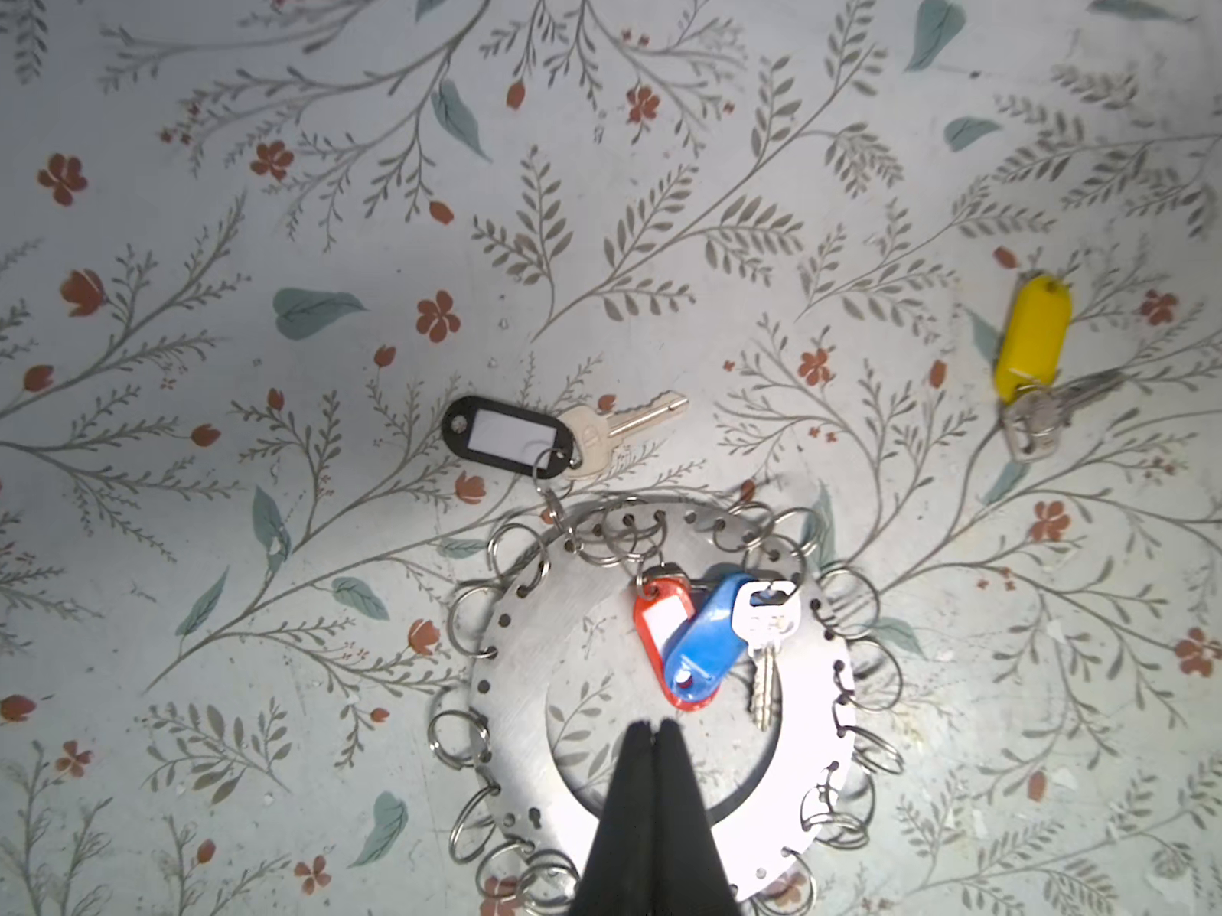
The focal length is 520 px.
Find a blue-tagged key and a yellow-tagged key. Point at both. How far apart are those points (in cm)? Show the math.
Blue-tagged key: at (703, 656), depth: about 18.4 cm
Yellow-tagged key: at (1044, 301), depth: about 19.6 cm
Difference in the image plane: about 17.9 cm
Depth difference = 19.6 - 18.4 = 1.2 cm
Straight-line distance = sqrt(difference in the image plane^2 + depth difference^2) = sqrt(17.9^2 + 1.2^2) = 17.9 cm
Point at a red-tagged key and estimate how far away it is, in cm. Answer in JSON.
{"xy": [662, 611], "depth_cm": 18.9}
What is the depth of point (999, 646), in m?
0.197
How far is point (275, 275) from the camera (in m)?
0.190
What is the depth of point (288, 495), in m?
0.189
